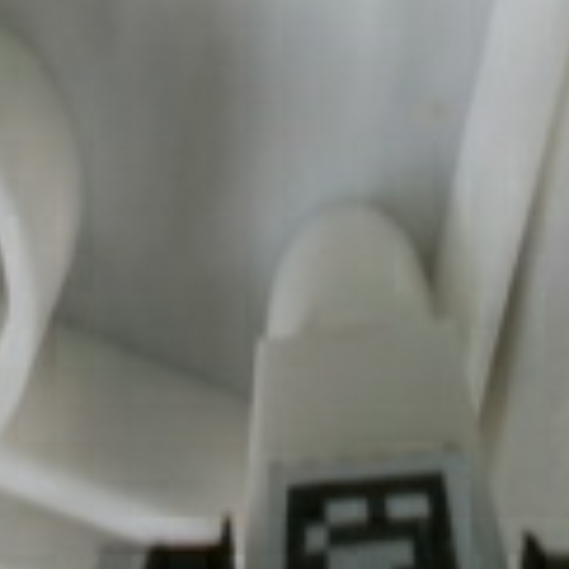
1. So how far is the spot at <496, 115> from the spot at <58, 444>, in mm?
77 millimeters.
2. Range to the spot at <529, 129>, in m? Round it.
0.11 meters.
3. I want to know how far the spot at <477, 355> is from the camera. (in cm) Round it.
12 centimeters.
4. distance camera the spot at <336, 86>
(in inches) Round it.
5 inches.
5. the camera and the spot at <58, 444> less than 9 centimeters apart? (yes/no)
No.
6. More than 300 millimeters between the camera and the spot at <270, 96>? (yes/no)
No.
